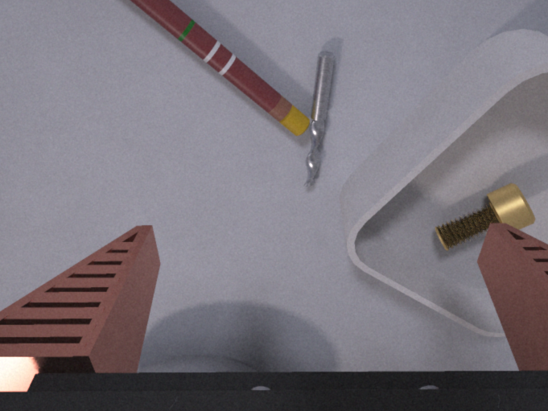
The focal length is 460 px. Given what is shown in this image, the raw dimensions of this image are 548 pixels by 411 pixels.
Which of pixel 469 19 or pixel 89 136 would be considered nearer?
pixel 469 19

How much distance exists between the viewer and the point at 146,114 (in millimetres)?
238

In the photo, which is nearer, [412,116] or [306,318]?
[412,116]

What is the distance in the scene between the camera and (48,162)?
0.257 meters

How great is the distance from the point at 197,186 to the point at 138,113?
0.053 meters

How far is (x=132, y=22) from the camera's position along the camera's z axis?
209 millimetres

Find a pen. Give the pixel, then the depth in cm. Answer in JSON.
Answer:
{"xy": [220, 59], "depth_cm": 20.8}

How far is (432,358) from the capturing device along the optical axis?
0.365 metres

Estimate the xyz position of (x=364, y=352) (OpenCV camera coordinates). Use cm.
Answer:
(7.2, 11.7, 36.2)

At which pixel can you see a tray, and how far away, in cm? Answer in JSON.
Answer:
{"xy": [463, 174], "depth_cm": 25.3}

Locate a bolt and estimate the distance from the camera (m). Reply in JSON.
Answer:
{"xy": [500, 211], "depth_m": 0.242}

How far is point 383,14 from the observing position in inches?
8.07

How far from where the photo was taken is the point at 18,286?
321mm

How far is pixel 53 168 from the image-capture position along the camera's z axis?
0.259 metres

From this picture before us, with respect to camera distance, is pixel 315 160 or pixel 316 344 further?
pixel 316 344

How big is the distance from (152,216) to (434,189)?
0.549ft

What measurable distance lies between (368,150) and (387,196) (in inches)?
1.56

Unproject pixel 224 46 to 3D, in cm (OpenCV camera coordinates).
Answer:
(-2.3, -7.5, 21.5)

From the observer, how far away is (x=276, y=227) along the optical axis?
0.283 metres

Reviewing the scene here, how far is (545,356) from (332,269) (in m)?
0.196
